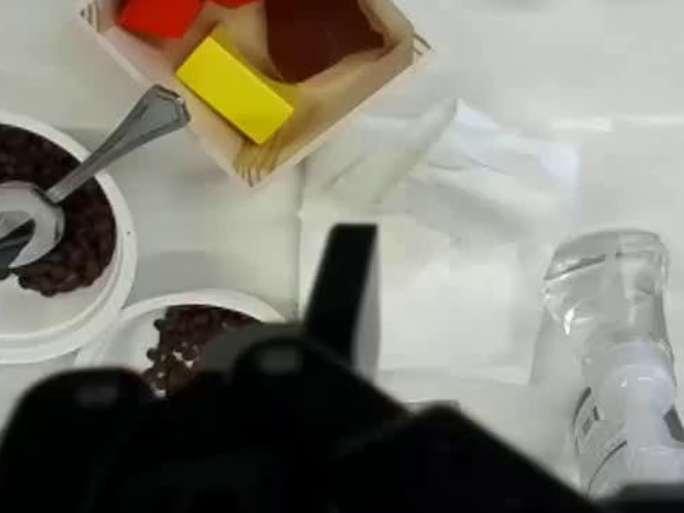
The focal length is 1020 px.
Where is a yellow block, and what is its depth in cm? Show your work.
Pixel: (224, 82)
Opposite edges: (193, 52), (276, 129)
Apparent size = √((276 - 193)² + (129 - 52)²) = 113 px
Physical size ≈ 6.1 cm
Distance = focal length × physical size / apparent size = 1020 × 6.1 / 113 = 55.1 cm
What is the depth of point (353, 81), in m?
0.56
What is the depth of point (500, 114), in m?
0.60
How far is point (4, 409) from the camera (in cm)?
67.0
